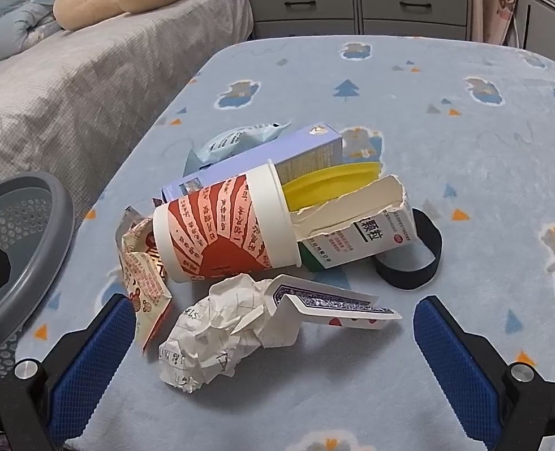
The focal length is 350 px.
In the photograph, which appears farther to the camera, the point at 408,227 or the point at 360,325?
the point at 408,227

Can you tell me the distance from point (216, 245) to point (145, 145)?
254 mm

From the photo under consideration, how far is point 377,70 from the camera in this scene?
45.6 cm

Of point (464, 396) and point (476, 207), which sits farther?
point (476, 207)

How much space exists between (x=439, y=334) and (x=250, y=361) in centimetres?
13.4

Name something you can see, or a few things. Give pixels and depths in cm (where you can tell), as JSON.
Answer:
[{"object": "table", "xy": [529, 173], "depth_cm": 27.4}, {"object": "red-and-white paper cup", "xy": [227, 231], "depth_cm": 19.3}, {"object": "torn carton", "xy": [354, 230], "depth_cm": 20.3}, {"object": "black band", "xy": [417, 268]}]

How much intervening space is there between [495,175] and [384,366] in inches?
8.38

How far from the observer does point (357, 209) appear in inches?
8.03

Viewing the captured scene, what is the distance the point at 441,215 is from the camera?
0.26m

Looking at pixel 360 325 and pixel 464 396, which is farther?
pixel 360 325

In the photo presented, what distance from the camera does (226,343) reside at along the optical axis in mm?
157

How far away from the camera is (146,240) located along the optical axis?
0.25 m

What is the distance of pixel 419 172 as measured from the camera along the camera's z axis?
0.30 metres

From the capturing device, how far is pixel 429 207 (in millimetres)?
267

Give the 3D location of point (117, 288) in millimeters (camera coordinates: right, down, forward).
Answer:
(-126, 52, 251)

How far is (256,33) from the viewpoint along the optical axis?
1.34 meters

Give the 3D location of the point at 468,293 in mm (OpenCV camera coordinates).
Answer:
(130, 49, 208)

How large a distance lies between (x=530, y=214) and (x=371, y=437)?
223mm
